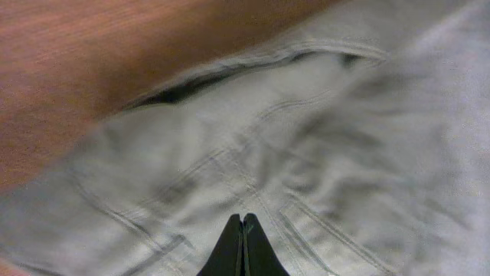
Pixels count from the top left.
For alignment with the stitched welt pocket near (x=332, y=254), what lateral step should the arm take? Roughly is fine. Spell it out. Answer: right six centimetres
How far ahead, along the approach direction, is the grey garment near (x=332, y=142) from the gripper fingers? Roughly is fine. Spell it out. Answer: nine centimetres
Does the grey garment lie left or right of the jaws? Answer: right
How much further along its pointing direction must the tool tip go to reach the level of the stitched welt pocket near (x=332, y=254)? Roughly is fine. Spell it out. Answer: five centimetres
